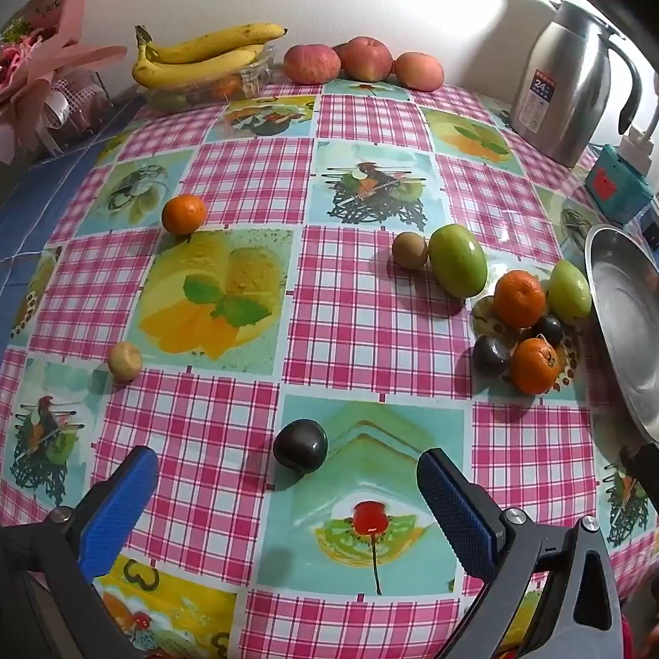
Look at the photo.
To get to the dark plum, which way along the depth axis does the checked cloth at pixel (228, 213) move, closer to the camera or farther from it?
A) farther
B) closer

B

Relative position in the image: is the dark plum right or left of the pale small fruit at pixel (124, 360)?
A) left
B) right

B

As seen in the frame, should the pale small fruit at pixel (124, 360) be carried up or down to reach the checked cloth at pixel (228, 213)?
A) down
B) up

B

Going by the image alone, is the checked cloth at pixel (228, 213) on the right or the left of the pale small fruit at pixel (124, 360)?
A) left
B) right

B

